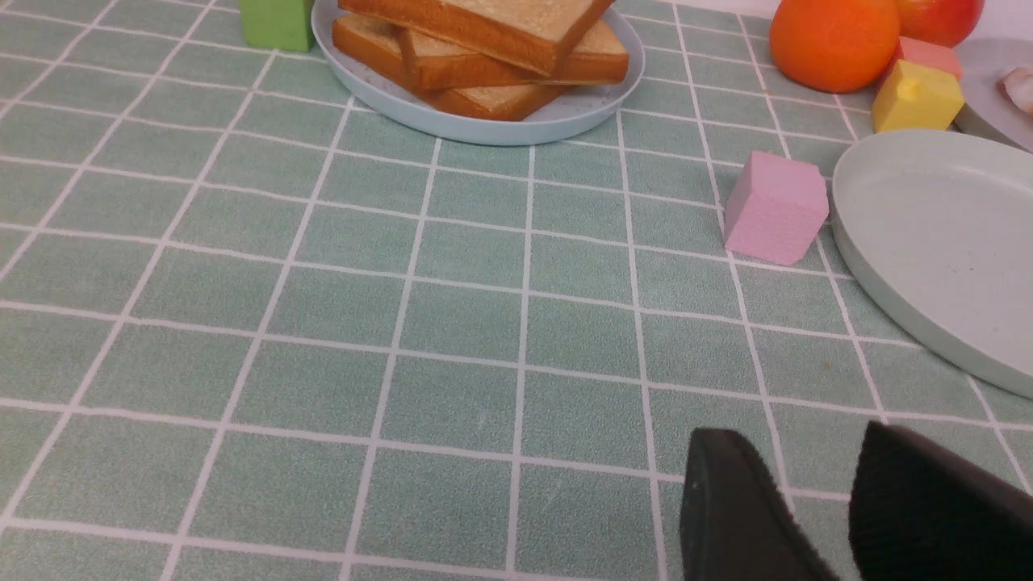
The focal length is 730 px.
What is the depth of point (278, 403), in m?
0.244
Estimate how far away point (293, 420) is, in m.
0.240
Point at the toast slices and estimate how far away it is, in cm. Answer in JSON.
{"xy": [484, 48], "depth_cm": 35.4}
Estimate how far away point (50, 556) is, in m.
0.197
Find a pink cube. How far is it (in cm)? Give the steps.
Location: (775, 209)
Edges: (763, 260), (791, 159)
Apparent span = √((791 − 763)² + (260 − 159)²) = 105 px
Real span ≈ 4.7 cm
Depth = focal length × real span / apparent span = 730 × 4.7 / 105 = 32.7 cm
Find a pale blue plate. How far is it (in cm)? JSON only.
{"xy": [500, 134], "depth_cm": 36.3}
